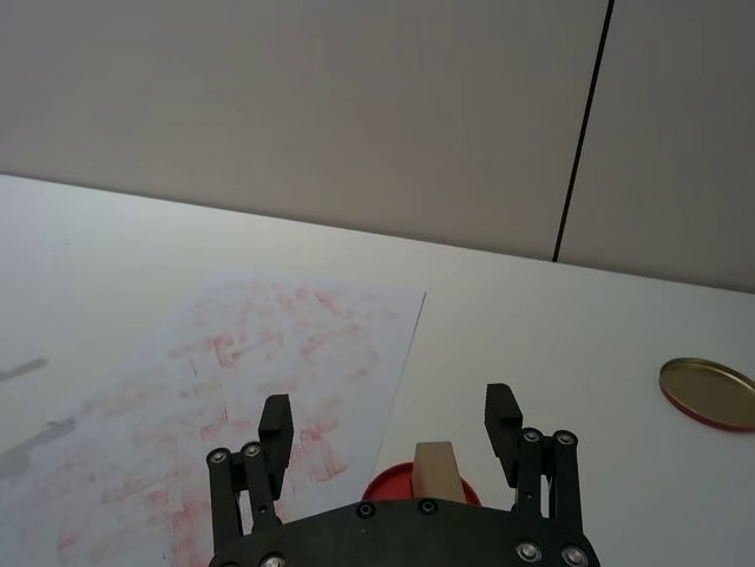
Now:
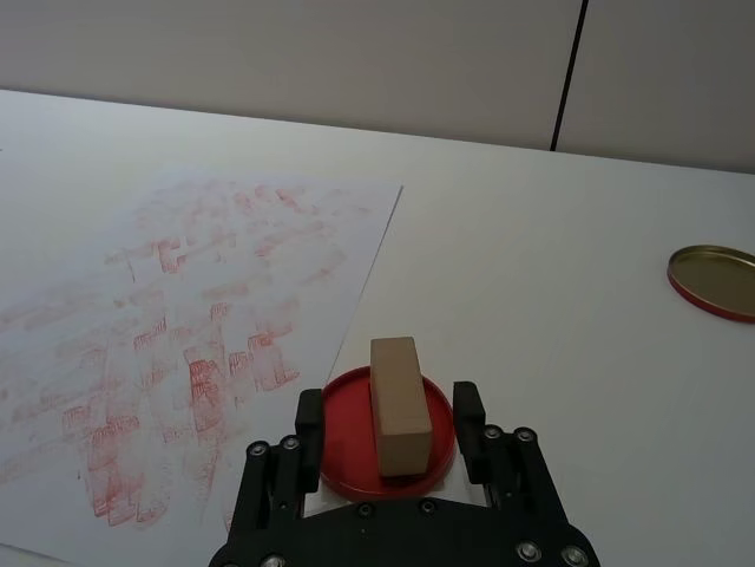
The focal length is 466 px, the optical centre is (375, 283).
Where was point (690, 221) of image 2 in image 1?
[678, 333]
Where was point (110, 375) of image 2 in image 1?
[182, 463]
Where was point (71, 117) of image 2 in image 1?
[127, 214]
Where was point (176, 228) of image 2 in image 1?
[229, 325]
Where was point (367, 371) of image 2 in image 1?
[409, 467]
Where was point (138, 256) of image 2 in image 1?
[198, 351]
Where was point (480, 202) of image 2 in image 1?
[494, 310]
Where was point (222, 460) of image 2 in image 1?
hidden
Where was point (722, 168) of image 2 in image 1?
[703, 284]
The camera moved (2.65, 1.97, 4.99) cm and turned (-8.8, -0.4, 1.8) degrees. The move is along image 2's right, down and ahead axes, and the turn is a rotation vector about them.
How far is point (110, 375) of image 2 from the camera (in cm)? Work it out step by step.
In image 1: (182, 463)
Lens distortion: small
Without the rotation = (182, 463) rotated by (8.8, 0.4, -1.8) degrees = (199, 390)
Disparity in x = 199 - 110 = 89 px
Pixels from centre = 199 - 375 = -176 px
Depth = (focal length * move right - pixels from centre * move ahead) / disparity = (466 * 2.65 - (-176) * 4.99) / 89 = (1234.9 - (-878.24)) / 89 = 2113.14 / 89 = 23.7 cm
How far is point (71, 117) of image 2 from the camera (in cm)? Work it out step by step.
In image 1: (127, 214)
Lens distortion: small
Without the rotation = (127, 214) rotated by (8.8, 0.4, -1.8) degrees = (120, 147)
Disparity in x = 120 - 71 = 49 px
Pixels from centre = 120 - 375 = -255 px
Depth = (focal length * move right - pixels from centre * move ahead) / disparity = (466 * 2.65 - (-255) * 4.99) / 49 = (1234.9 - (-1272.45)) / 49 = 2507.35 / 49 = 51.2 cm
